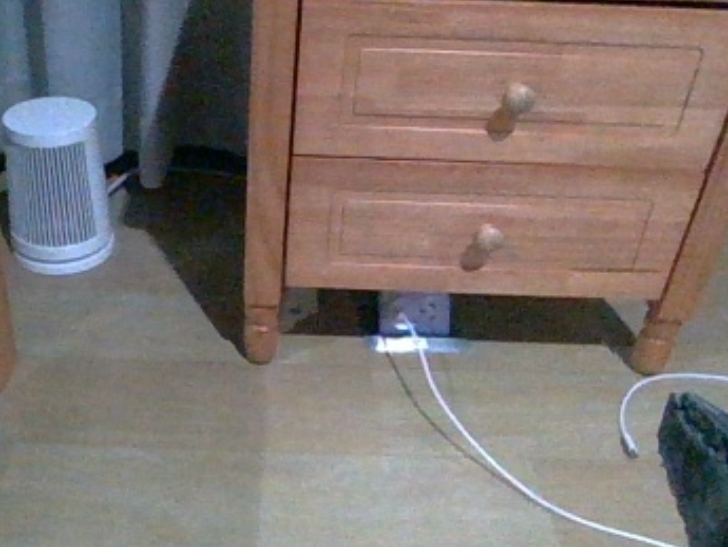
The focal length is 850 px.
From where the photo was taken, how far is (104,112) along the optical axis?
105.8cm

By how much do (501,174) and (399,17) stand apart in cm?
17.1

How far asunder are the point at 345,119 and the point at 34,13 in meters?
0.52

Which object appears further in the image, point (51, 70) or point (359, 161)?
point (51, 70)

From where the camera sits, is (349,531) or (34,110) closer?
(349,531)

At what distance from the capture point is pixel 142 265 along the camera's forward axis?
101.2 cm

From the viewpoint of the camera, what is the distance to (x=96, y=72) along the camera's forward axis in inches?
40.23

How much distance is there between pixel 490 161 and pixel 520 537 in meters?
0.32

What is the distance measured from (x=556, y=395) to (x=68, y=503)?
1.598 feet

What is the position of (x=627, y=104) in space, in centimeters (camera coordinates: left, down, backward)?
(-22.0, -14.3, -73.8)

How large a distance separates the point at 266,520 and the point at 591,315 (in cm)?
47.1

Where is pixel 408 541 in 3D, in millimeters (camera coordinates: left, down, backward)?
(-36, 226, -732)

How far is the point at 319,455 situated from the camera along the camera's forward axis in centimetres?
79.6

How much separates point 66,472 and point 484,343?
460mm

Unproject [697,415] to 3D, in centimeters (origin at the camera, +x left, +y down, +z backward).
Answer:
(-3.6, 1.5, -9.8)

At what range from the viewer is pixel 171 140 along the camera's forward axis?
1.10 meters

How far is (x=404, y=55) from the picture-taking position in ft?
2.29

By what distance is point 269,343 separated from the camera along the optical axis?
2.826 feet

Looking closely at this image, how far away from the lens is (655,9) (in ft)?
2.27

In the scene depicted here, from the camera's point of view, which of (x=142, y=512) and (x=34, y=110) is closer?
(x=142, y=512)

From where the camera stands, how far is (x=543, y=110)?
2.408 ft
